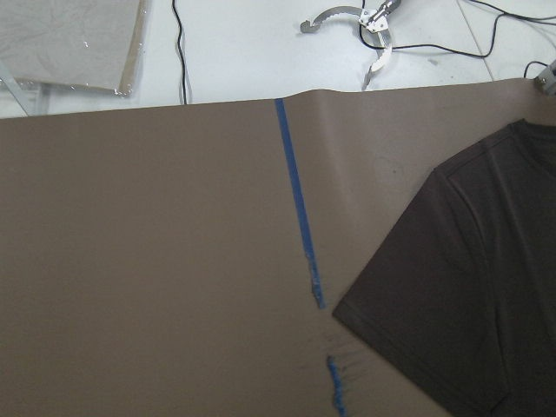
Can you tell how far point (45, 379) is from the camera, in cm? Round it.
Point (45, 379) sits about 36cm away.
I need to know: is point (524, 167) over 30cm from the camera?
Yes.
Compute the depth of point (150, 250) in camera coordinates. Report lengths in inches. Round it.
I'd say 16in.
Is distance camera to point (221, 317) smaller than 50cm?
Yes.
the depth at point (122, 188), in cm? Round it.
About 43cm from the camera.
